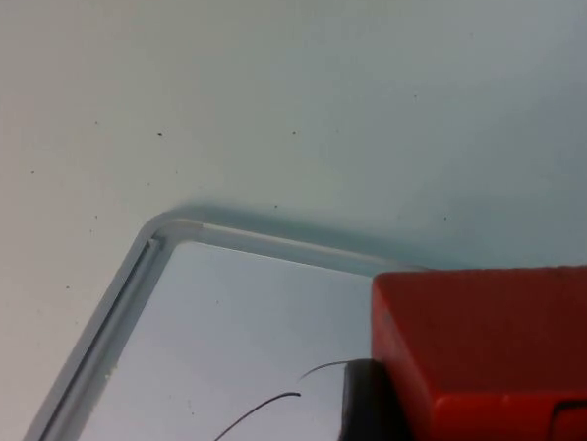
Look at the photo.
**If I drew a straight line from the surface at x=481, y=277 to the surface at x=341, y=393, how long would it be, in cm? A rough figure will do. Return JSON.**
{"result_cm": 12}

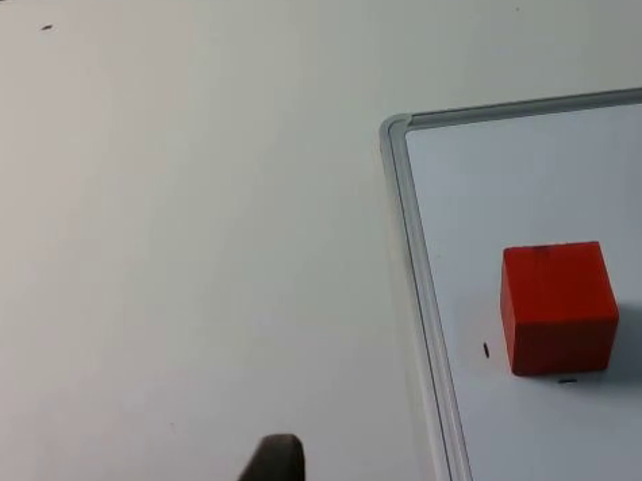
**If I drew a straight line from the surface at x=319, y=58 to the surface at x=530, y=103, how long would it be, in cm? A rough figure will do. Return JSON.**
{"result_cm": 17}

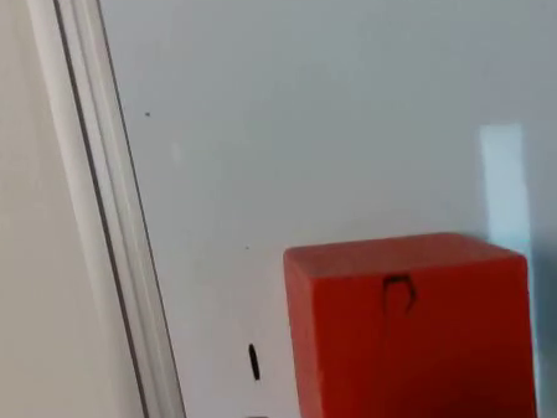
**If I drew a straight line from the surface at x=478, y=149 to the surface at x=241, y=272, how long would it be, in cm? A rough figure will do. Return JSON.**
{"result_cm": 8}

